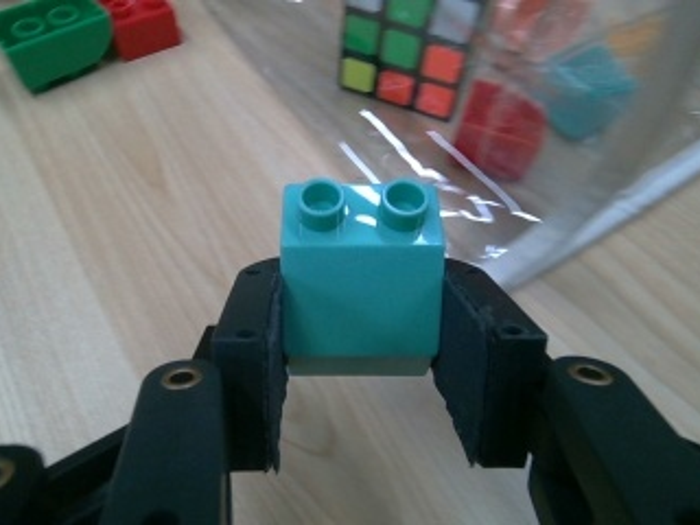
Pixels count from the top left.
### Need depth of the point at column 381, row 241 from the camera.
3 in.

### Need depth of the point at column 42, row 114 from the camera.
8 in.

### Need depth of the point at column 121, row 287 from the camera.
6 in.

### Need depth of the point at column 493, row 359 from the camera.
3 in.

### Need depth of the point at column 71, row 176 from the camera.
7 in.

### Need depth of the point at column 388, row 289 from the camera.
3 in.

